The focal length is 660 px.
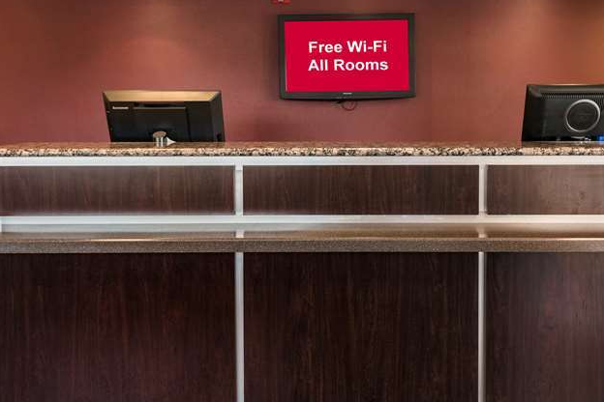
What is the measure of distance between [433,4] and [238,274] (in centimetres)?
351

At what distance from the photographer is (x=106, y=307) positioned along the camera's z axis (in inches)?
107

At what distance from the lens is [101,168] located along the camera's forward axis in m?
2.79

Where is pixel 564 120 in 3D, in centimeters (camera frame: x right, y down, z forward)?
(125, -38, 300)

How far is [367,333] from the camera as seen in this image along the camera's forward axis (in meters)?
2.65

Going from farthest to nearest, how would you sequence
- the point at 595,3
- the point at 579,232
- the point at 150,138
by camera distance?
the point at 595,3
the point at 150,138
the point at 579,232

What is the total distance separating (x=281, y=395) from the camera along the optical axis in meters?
2.69

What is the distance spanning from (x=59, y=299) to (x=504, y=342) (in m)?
1.77

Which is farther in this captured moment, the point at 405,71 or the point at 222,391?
the point at 405,71

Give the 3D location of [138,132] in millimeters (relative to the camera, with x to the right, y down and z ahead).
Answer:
(-796, -340, 3312)

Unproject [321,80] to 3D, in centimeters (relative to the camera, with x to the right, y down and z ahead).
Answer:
(17, -101, 544)

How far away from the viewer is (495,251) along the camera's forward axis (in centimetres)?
246

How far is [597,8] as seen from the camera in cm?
516

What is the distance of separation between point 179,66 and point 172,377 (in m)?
3.38

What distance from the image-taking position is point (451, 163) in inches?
104

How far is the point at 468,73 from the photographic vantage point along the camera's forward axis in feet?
17.6

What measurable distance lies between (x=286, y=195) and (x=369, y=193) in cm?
34

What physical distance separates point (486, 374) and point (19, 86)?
180 inches

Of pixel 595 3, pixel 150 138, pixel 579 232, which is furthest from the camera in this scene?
pixel 595 3

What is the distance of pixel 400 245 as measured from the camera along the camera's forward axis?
245cm

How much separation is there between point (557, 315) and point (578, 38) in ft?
11.3

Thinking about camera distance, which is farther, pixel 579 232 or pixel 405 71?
pixel 405 71
